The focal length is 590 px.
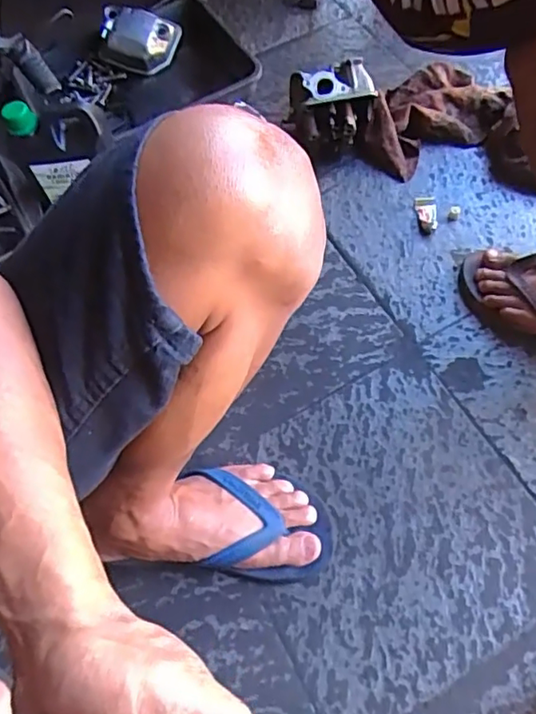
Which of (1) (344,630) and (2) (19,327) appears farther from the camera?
(1) (344,630)

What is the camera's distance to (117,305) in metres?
0.318

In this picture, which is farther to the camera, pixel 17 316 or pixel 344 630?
pixel 344 630

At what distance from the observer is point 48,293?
35.6 centimetres

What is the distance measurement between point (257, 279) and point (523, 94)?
271 millimetres

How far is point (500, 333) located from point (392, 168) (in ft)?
0.951

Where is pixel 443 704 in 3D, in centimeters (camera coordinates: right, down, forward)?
(16.0, 31.5, 56.8)

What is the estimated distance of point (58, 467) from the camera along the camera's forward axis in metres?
0.321

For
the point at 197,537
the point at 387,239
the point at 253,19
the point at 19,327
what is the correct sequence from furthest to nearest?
1. the point at 253,19
2. the point at 387,239
3. the point at 197,537
4. the point at 19,327

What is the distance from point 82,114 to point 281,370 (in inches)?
15.96

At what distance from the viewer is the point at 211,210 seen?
11.12 inches

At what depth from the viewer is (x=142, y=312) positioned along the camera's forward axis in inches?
12.20

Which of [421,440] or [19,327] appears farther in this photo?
[421,440]

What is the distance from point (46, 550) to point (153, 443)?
5.19 inches

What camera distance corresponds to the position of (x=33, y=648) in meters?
0.270

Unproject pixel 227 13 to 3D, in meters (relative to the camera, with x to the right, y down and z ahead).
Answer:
(-0.074, -0.620, 1.010)

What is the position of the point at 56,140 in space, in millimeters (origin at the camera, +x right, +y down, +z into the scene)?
(-269, -276, 724)

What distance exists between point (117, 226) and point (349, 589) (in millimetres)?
459

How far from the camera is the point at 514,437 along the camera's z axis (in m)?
0.666

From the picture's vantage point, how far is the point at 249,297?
1.069ft

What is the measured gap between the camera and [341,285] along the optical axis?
76.4cm

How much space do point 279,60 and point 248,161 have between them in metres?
0.803

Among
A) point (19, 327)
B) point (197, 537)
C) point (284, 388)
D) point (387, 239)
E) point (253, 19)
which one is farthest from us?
point (253, 19)
